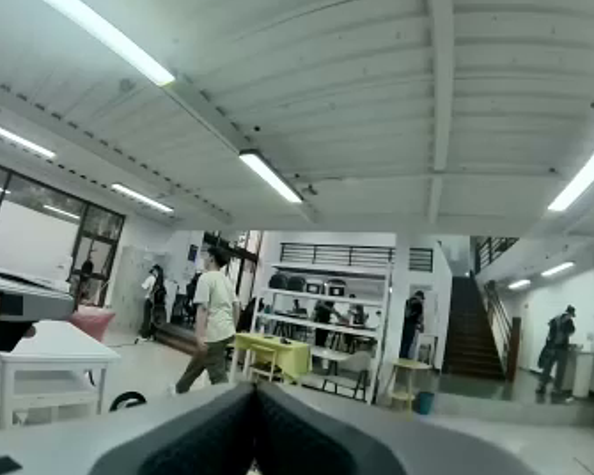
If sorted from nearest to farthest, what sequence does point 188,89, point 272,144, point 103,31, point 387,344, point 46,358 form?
1. point 46,358
2. point 103,31
3. point 188,89
4. point 272,144
5. point 387,344

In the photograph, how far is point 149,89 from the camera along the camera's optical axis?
2.049 m

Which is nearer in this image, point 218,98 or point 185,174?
point 218,98

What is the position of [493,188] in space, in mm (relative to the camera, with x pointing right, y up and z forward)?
(2312, 581, 2853)

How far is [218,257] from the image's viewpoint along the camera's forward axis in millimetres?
2513

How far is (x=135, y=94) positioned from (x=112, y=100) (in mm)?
329

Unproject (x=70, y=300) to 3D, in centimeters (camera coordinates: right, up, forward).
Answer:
(-22.4, -6.2, 20.6)

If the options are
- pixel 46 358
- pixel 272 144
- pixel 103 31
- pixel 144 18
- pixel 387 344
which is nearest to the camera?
pixel 46 358

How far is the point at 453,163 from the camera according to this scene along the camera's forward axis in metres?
2.625

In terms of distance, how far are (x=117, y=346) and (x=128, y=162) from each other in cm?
293.0

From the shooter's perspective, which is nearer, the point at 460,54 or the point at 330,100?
the point at 460,54

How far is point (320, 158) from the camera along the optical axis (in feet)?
9.817

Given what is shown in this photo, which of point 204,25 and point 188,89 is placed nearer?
point 204,25

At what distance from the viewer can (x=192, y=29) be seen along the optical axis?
1.486 m

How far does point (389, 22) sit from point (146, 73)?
1.542m

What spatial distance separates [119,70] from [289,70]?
4.792ft

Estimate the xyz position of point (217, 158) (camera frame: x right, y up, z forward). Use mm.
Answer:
(-970, 992, 3170)

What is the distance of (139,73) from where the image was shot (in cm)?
185.6

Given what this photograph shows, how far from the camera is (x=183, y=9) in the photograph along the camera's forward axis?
1334 millimetres

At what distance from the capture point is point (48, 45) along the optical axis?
1402 mm

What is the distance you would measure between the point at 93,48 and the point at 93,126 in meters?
1.346

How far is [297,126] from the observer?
8.138 ft

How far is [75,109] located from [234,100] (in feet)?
6.247
